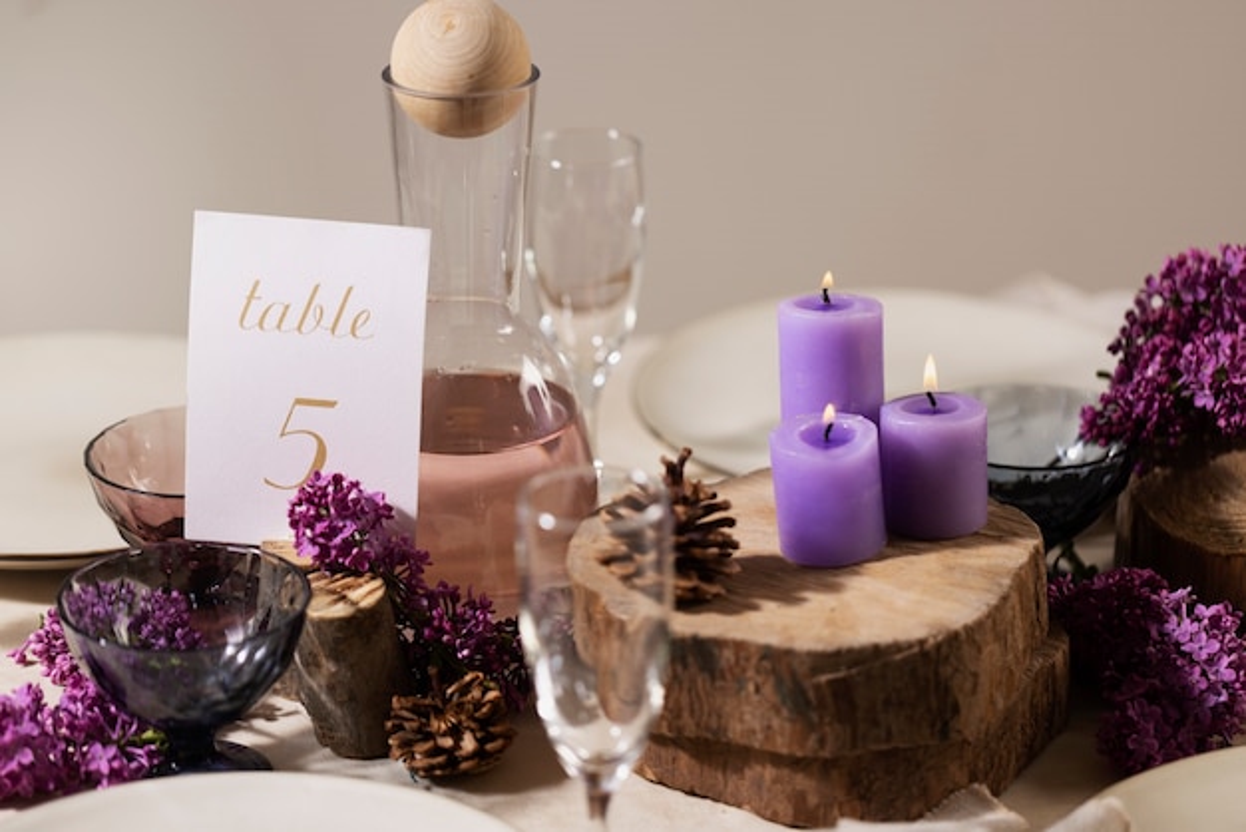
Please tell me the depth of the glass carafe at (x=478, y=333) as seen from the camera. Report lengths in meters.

Approximately 1.29 metres

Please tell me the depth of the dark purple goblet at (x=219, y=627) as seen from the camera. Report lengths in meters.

Approximately 1.20 metres

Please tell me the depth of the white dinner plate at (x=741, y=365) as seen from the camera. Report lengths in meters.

Approximately 1.62 metres

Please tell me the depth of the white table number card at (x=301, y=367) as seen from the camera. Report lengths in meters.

Approximately 1.26 metres

